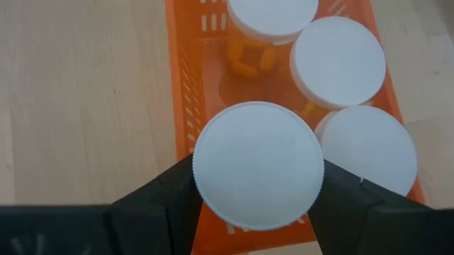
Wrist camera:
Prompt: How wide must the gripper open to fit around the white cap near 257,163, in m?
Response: 0.047

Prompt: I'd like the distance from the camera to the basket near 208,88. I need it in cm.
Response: 16.8

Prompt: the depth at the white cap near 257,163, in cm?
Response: 8.4

